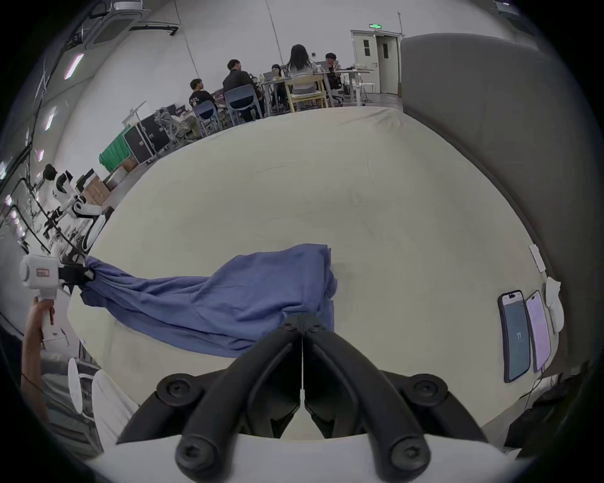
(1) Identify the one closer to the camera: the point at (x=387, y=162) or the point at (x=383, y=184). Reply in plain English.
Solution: The point at (x=383, y=184) is closer to the camera.
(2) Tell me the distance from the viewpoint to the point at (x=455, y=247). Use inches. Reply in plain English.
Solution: Around 10.1 inches.
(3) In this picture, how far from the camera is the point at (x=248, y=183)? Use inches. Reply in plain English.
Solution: Around 19.3 inches.
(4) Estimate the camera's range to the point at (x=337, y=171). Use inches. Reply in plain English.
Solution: Estimated at 17.7 inches.
